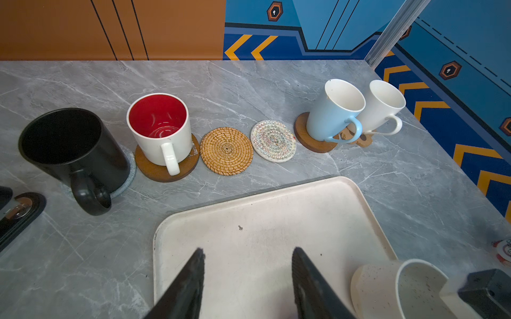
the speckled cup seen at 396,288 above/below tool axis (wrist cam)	Down: 128 mm.
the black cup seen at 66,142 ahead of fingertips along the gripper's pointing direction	178 mm.
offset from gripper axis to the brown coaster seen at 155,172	Left: 157 mm, down: 72 mm.
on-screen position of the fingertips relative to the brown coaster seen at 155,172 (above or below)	Below.
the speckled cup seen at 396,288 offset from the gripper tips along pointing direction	54 mm.
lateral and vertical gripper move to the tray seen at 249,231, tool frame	Right: 3 mm, down: 149 mm.
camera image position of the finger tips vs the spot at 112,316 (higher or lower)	Higher.
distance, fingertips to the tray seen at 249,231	212 mm.
